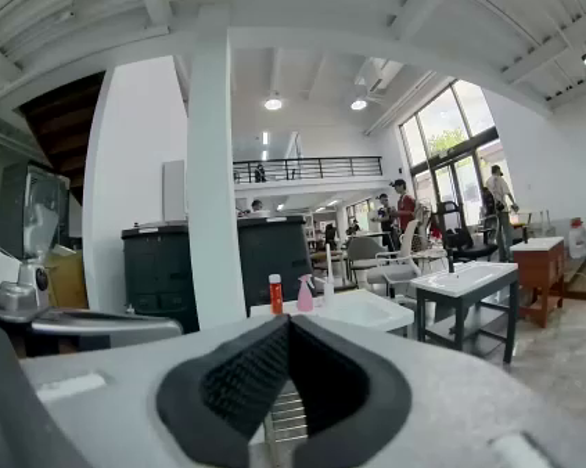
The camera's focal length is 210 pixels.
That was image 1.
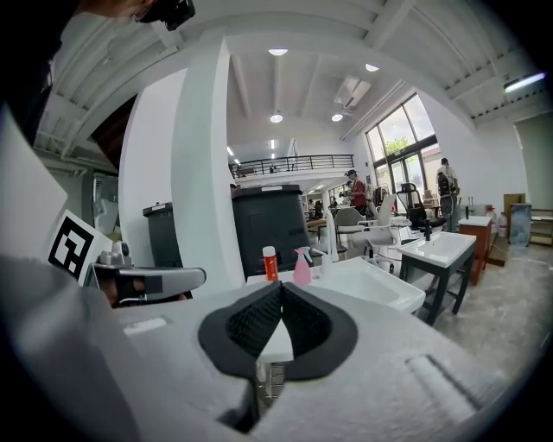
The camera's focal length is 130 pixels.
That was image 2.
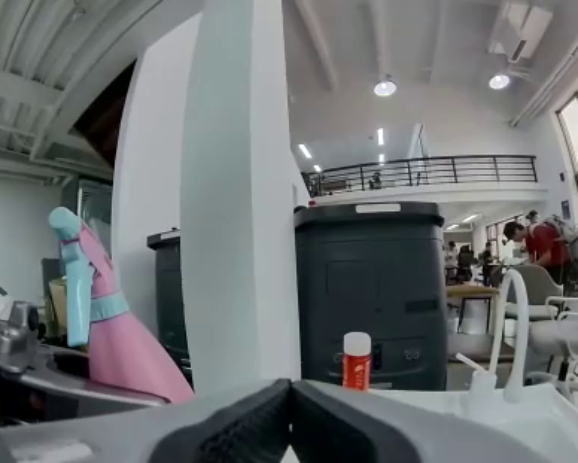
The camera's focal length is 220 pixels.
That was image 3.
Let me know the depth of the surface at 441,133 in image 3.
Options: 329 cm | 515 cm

515 cm

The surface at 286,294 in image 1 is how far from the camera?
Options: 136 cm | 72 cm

136 cm

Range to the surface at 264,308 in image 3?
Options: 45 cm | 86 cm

45 cm

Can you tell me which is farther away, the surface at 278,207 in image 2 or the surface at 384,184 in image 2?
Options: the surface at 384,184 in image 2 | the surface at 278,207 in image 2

the surface at 384,184 in image 2

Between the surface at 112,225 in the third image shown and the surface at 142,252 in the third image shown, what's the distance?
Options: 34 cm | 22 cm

22 cm

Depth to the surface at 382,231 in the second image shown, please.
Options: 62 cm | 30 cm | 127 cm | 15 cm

127 cm

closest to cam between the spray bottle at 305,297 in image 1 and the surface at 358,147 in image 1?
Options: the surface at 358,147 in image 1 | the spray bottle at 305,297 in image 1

the spray bottle at 305,297 in image 1

